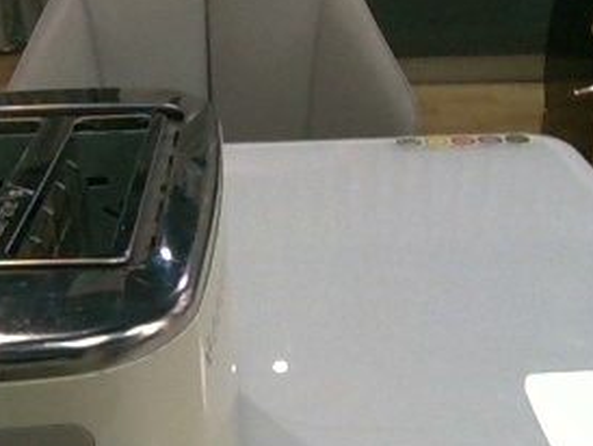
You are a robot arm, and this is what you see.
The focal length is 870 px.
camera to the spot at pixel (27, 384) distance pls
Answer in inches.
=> 9.6in
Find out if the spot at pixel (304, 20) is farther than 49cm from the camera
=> Yes
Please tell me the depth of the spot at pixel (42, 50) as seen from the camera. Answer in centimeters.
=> 94.5cm
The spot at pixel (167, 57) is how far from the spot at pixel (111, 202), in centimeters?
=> 62.3cm
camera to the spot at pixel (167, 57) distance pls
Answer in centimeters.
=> 102.8cm
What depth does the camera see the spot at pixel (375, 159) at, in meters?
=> 0.843m
